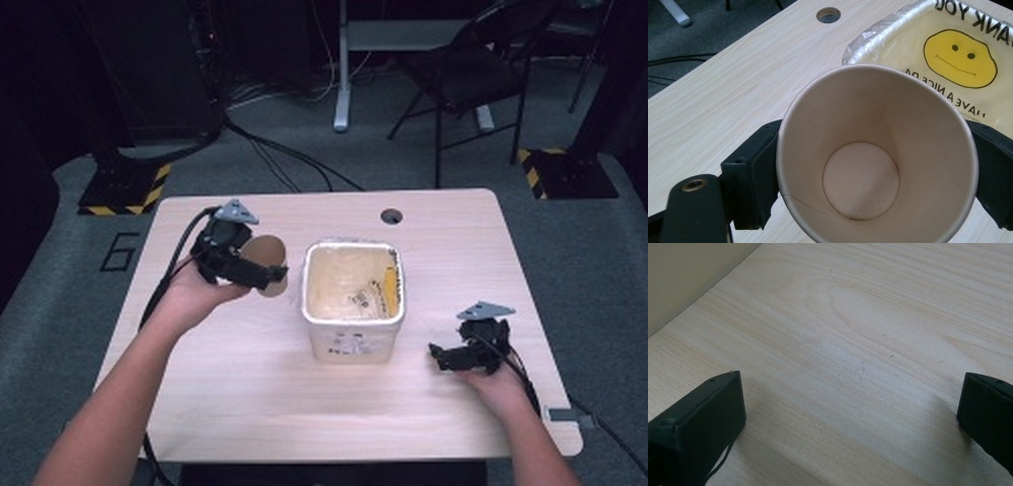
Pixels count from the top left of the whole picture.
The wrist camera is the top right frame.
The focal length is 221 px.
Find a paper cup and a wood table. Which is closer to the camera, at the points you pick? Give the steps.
Paper cup: pixel (863, 177), depth: about 14.5 cm
Wood table: pixel (731, 86), depth: about 37.2 cm
Depths: 14.5 < 37.2
Closer to the camera: paper cup
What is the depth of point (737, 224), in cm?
7.1
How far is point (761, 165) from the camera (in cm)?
7.0
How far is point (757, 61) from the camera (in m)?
0.396
